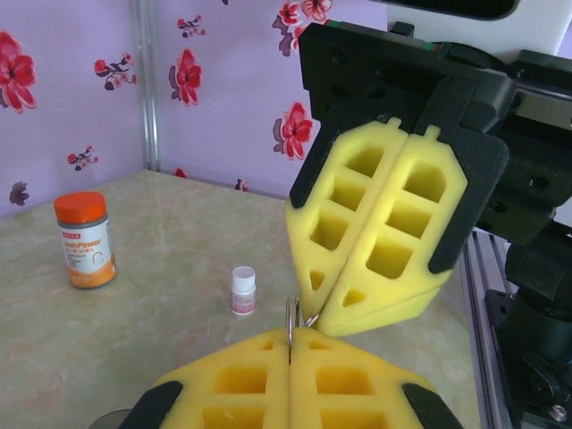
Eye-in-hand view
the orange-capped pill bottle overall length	4.6 inches
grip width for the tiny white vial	1.0 inches
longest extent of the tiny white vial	2.2 inches
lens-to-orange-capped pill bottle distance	15.0 inches
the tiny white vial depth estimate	15.6 inches
